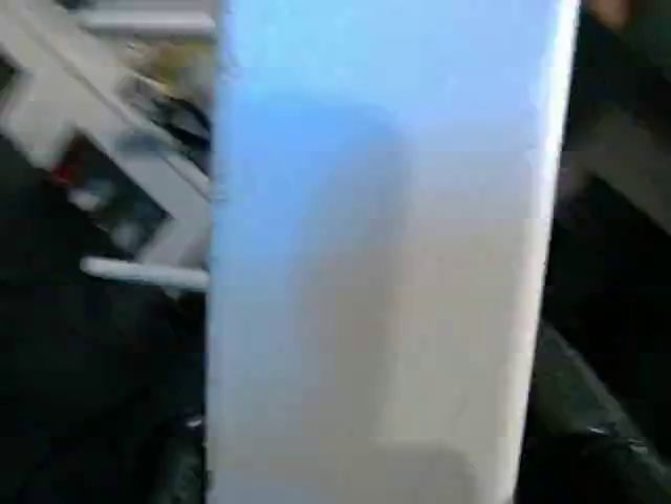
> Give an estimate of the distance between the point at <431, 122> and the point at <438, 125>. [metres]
0.001 m
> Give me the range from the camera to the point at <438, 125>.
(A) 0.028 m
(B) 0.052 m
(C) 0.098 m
B
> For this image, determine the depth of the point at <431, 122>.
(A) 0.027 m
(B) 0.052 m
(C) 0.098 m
B
